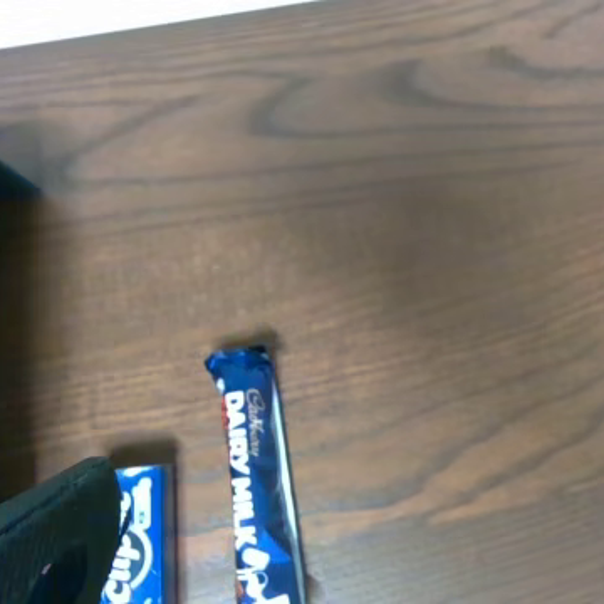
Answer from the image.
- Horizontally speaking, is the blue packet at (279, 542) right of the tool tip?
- No
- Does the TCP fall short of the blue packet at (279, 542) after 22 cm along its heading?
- No
